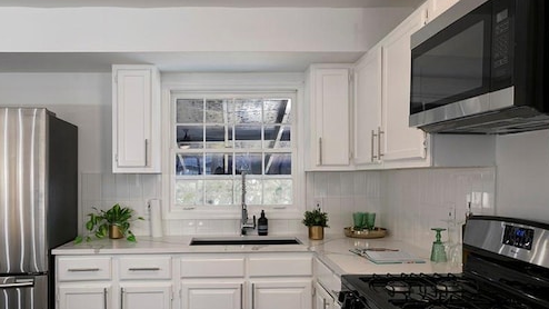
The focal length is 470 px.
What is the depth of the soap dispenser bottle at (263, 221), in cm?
356.7
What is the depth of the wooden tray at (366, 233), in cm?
339.5
